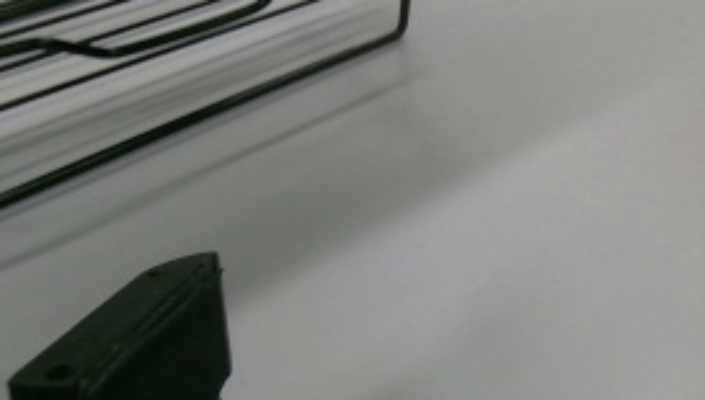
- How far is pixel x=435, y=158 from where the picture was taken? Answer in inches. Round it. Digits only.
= 8
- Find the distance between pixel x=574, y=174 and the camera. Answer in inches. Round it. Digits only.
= 8
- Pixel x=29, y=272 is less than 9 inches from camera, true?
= Yep.
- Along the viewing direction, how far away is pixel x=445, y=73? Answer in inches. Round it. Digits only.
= 9
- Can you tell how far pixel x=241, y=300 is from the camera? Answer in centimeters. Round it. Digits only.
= 16
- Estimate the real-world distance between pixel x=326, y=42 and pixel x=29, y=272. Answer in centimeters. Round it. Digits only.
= 15
